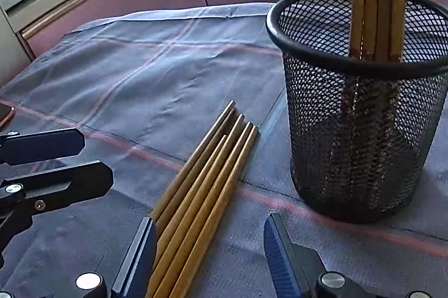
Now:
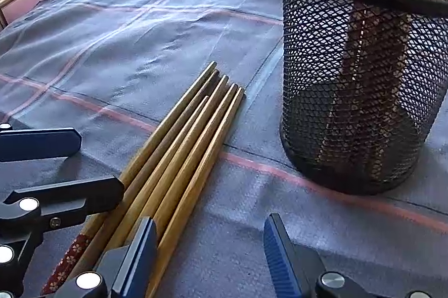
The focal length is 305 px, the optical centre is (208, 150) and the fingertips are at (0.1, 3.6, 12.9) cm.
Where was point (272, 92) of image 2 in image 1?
[284, 128]
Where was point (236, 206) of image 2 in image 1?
[250, 237]
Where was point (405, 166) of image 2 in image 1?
[401, 196]
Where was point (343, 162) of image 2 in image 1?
[345, 194]
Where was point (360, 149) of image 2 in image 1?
[358, 184]
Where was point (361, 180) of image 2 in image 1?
[360, 211]
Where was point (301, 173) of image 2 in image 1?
[308, 206]
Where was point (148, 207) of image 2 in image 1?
[174, 241]
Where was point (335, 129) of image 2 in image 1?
[335, 167]
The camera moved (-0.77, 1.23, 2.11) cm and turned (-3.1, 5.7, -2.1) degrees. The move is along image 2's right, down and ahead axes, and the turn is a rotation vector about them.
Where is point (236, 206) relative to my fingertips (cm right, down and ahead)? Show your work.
Same point in image 1: (250, 237)
Lens distortion: too large to triangulate
Depth by eye ≈ 13.7 cm
Right of the camera = (x − centre x) × depth / focal length = (236 − 208) × 13.7 / 305 = 1.3 cm
Down from the camera = (y − centre y) × depth / focal length = (206 − 150) × 13.7 / 305 = 2.5 cm
From the fingertips = (right, down, depth) − fingertips = (1.3, 2.5, 13.7) − (0.1, 3.6, 12.9) = (1.2, -1.1, 0.8) cm
Between the fingers? maybe
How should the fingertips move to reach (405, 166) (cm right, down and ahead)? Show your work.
Same point in image 1: (401, 196)
Lens distortion: large, but it has little effect on this depth
Without the rotation = (401, 196) rotated by (3.1, -5.7, 2.1) degrees = (358, 183)
Shift in x = 358 − 405 = -47 px
Pixels from centre = 358 − 208 = 150 px
Depth = (focal length × move right − pixels from centre × move ahead) / shift = (305 × (-0.77) − 150 × 2.11) / (-47) = (-234.85 − 316.5) / (-47) = -551.35 / (-47) = 11.7 cm
Right of the camera ≈ 8.9 cm
Down from the camera ≈ 0.7 cm
From the fingertips = (right, down, depth) − fingertips = (8.9, 0.7, 11.7) − (0.1, 3.6, 12.9) = (8.8, -2.9, -1.2) cm
Between the fingers? no
